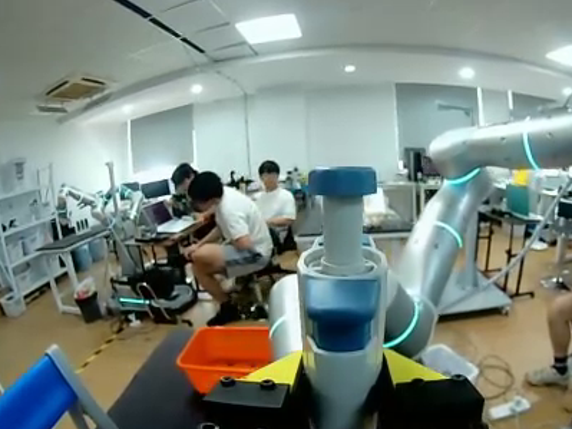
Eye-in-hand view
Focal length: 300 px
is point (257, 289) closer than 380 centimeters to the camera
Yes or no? yes
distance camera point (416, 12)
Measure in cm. That's 229.2 centimeters.
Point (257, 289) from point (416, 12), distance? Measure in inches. Looks like 119.5 inches.
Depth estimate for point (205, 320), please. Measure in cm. Around 237.9 centimeters.
